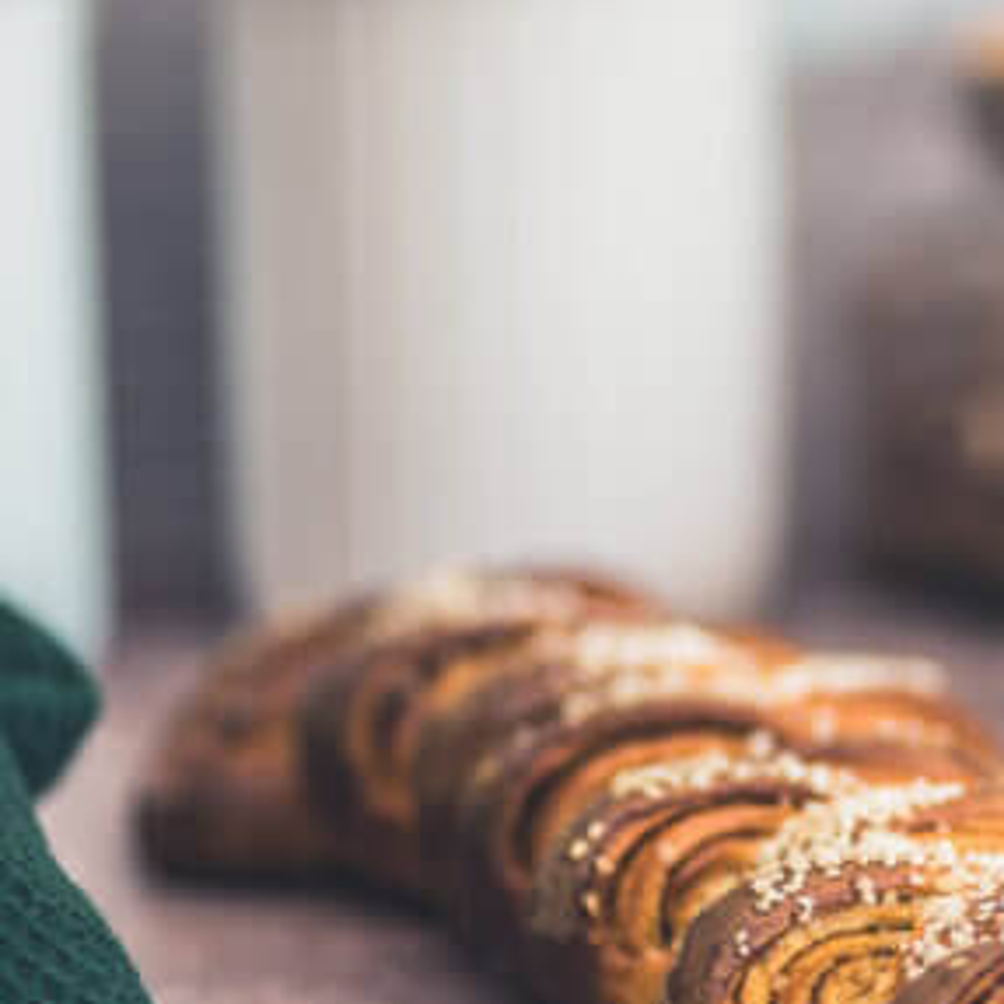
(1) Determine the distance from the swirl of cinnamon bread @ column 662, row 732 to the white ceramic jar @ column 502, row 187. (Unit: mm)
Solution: 201 millimeters
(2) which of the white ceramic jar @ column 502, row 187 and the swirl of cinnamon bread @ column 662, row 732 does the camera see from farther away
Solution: The white ceramic jar
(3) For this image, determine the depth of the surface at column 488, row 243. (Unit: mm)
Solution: 1055 millimeters
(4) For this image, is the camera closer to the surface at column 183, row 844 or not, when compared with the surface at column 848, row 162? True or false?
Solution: True
